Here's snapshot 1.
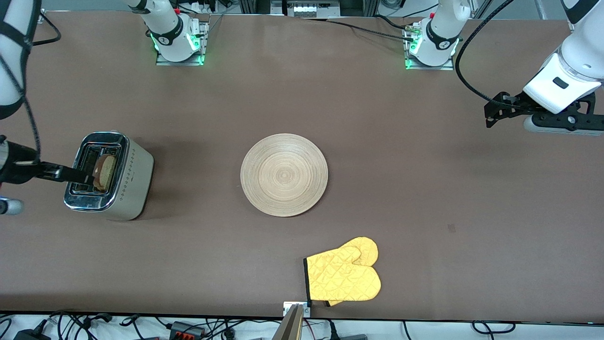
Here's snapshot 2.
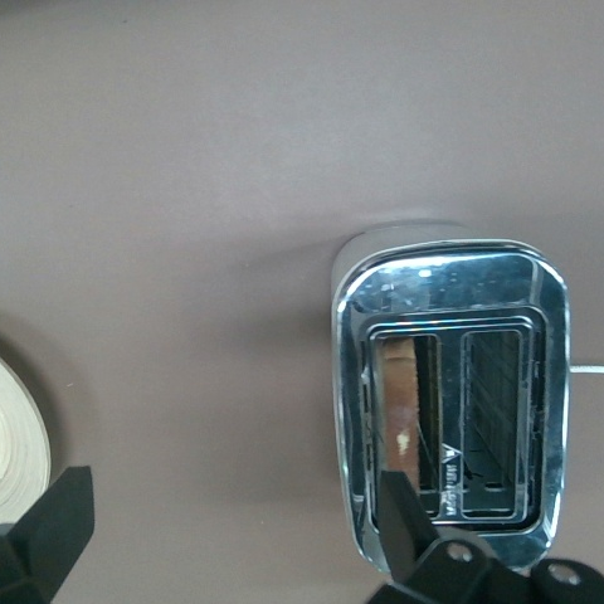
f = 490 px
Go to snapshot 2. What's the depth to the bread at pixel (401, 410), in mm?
about 332 mm
